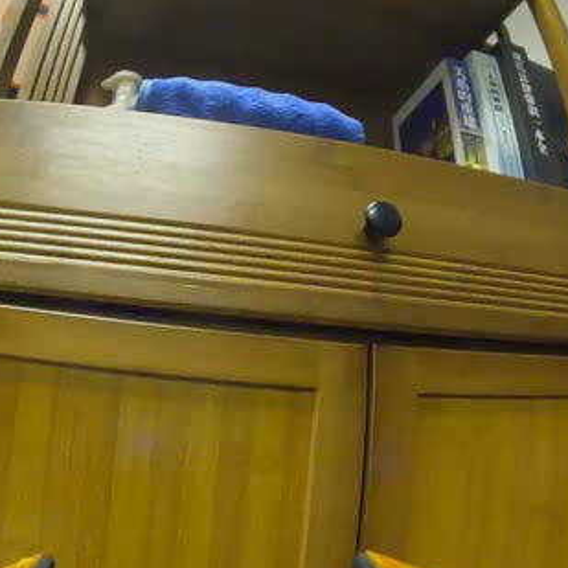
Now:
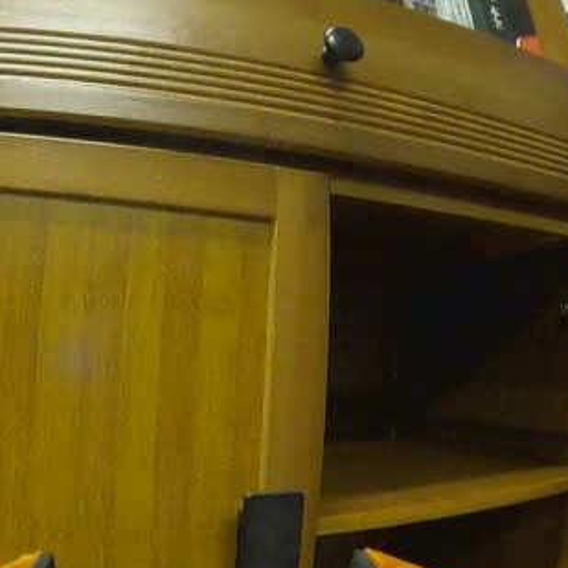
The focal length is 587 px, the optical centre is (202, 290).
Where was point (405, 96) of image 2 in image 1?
[442, 260]
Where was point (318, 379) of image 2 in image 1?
[348, 521]
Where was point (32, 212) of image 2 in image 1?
[107, 384]
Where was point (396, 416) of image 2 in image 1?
hidden
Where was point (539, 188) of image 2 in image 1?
[566, 332]
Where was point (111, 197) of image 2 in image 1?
[174, 372]
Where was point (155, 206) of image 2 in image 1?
[211, 379]
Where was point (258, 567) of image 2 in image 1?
out of view
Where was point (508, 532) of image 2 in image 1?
out of view
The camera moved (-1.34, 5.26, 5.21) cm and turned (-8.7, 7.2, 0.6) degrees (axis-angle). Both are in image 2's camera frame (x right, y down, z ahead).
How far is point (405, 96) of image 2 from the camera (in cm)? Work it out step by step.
In image 1: (442, 260)
Lens distortion: too large to triangulate
Depth ≈ 32.9 cm
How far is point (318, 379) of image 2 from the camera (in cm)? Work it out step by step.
In image 1: (348, 521)
Lens distortion: too large to triangulate
Depth ≈ 29.0 cm
